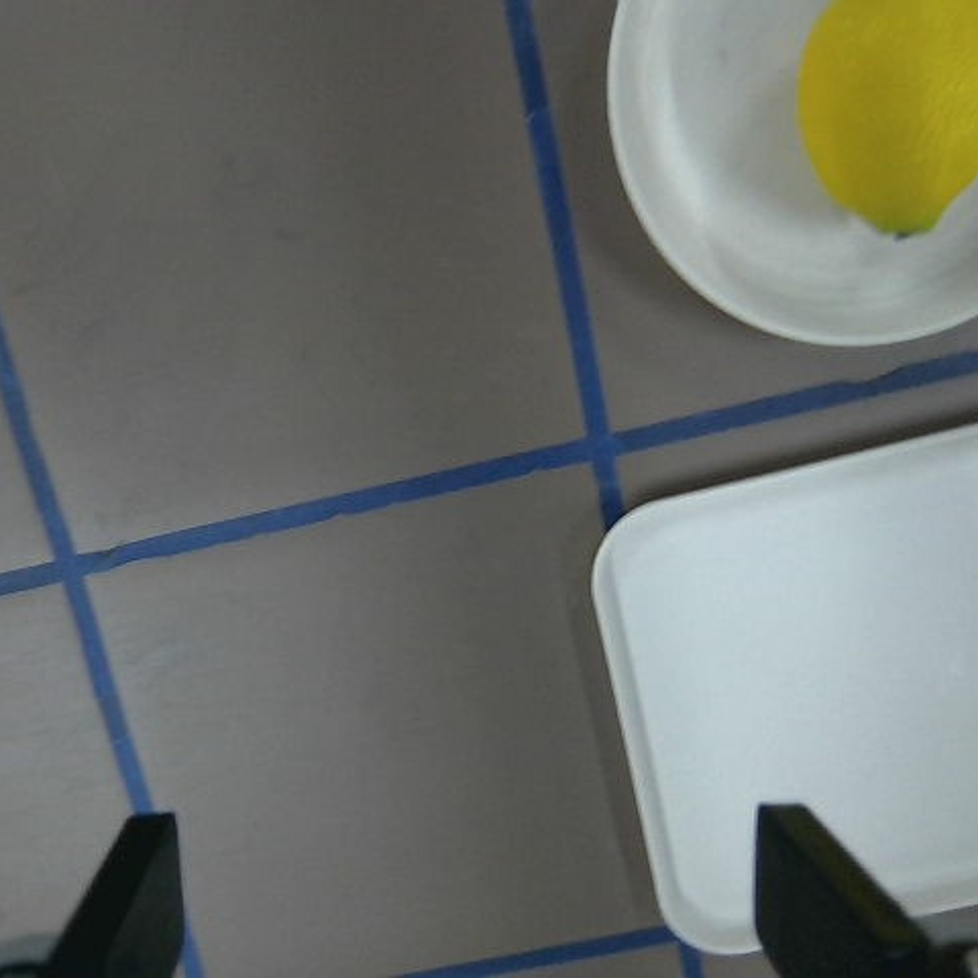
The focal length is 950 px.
> how much further does the gripper need to advance to be level with the lemon located at (901, 102)
6.7 inches.
> the move, not forward, that aims the claw at the lemon located at (901, 102)?
6.1 inches to the right, 6.6 inches up.
